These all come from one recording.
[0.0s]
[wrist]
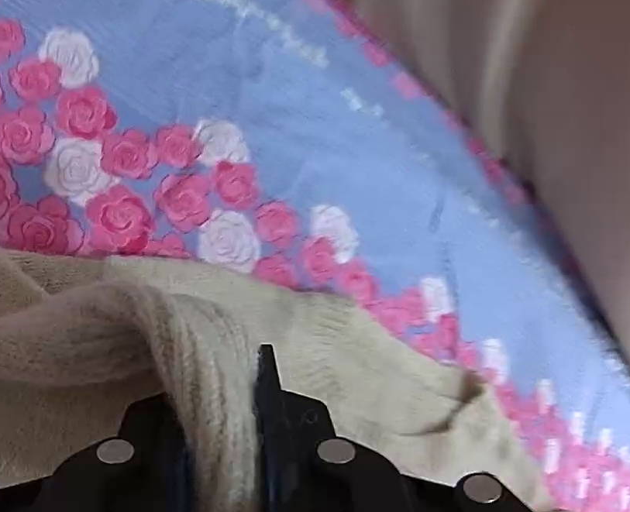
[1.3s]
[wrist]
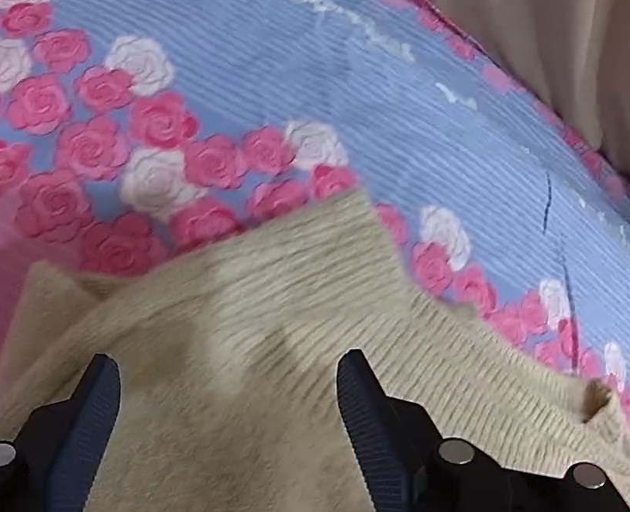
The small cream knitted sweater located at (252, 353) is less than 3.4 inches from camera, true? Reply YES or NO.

NO

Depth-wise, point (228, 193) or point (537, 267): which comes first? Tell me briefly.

Measured from the camera, the closer of point (228, 193) and point (537, 267) is point (228, 193).

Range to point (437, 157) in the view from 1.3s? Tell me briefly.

Point (437, 157) in the view from 1.3s is at a depth of 11.6 inches.

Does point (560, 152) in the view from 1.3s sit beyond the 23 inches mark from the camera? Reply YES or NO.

NO

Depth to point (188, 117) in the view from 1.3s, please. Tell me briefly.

Point (188, 117) in the view from 1.3s lies at roughly 8.9 inches from the camera.

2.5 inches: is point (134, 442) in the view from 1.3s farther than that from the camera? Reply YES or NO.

YES

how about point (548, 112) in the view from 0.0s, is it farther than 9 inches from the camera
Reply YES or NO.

YES

